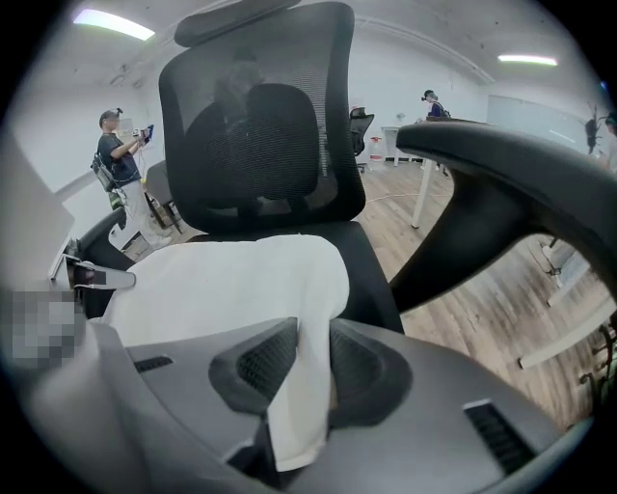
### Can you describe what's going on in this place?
A gripper is working close to a black mesh office chair in a bright, white-walled room with a wood-look floor. A few people are in the background, including one on the left wearing a cap and a backpack and holding a device.

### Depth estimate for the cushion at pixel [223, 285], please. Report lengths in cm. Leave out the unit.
16.8

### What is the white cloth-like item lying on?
The seat of the black chair

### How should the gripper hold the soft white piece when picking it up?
Pinch an edge firmly and lift slowly

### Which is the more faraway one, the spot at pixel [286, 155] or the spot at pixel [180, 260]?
spot at pixel [286, 155]

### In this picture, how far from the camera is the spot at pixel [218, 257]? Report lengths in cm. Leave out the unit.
18.8

